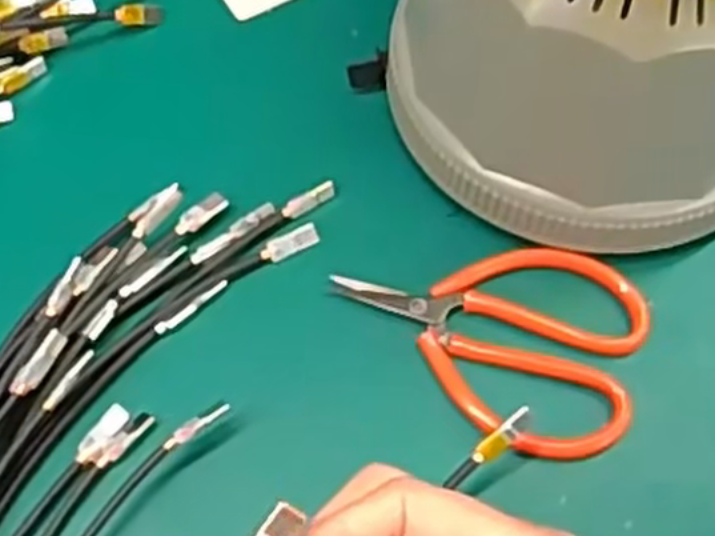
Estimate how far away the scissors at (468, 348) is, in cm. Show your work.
Edge pixels: (329, 278), (646, 340)
Actual size across the line of sight ≈ 11.7 cm
Size in the image = sqrt((646 - 329)^2 + (340 - 278)^2) = 323 px
Focal length ≈ 1040 px
Distance from the camera = focal length * actual size / size in the image = 1040 * 11.7 / 323 = 37.7 cm
